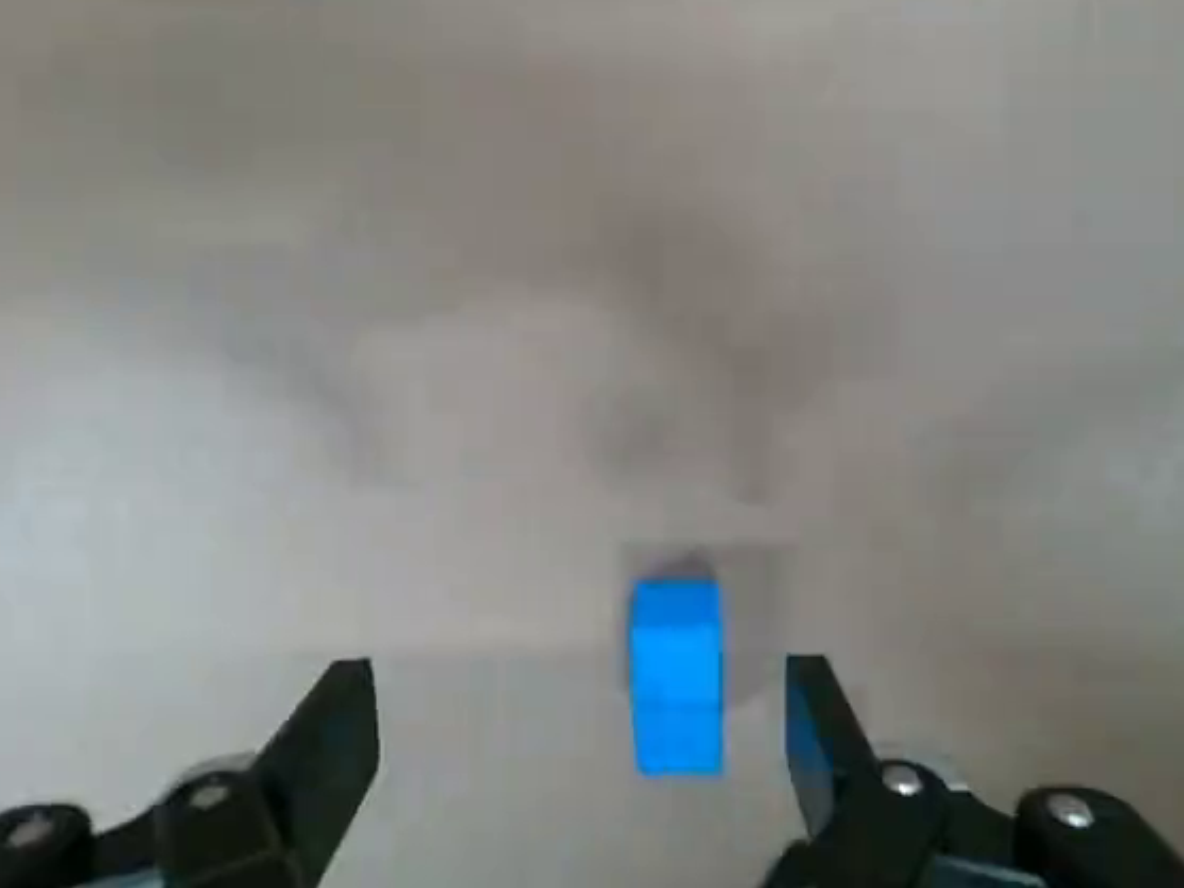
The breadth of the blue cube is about 0.019 m.
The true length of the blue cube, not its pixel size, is 0.041 m.
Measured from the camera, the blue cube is 0.170 m away.
